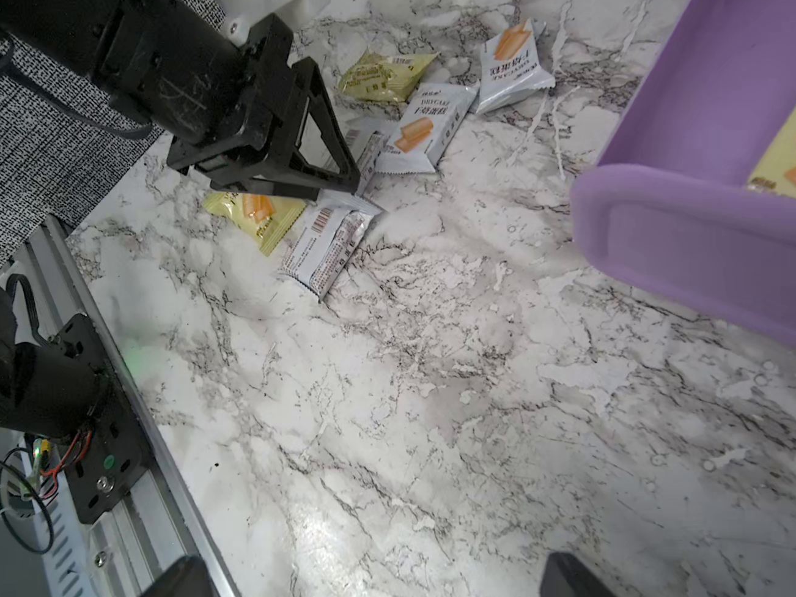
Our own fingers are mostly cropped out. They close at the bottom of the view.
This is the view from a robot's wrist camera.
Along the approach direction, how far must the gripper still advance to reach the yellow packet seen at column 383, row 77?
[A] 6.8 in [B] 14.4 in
B

